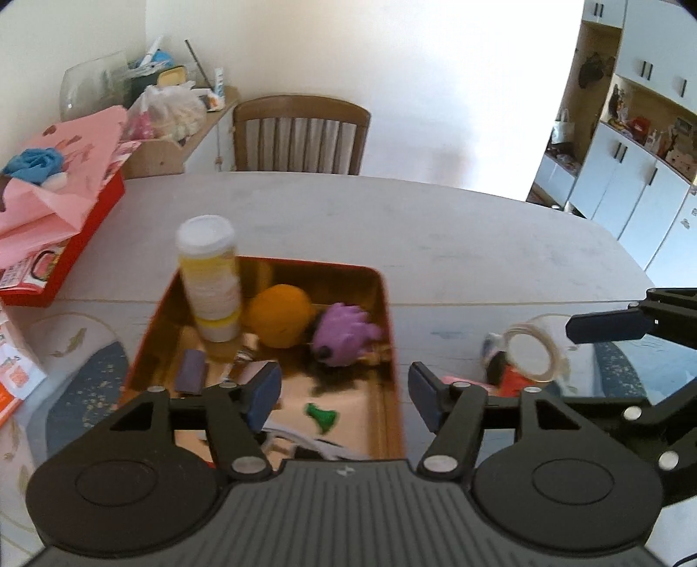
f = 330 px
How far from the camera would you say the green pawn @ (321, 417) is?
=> Approximately 24.2 centimetres
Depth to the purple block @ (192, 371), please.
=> Approximately 23.5 centimetres
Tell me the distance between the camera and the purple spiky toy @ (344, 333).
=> Approximately 24.7 centimetres
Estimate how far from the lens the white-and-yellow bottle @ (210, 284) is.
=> Approximately 22.6 centimetres
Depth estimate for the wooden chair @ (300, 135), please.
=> Approximately 102.1 centimetres
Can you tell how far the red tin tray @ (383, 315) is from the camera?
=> Approximately 26.0 centimetres
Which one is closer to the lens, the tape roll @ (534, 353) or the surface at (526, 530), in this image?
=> The surface at (526, 530)
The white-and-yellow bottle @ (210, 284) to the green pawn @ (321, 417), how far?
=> Approximately 13.2 centimetres
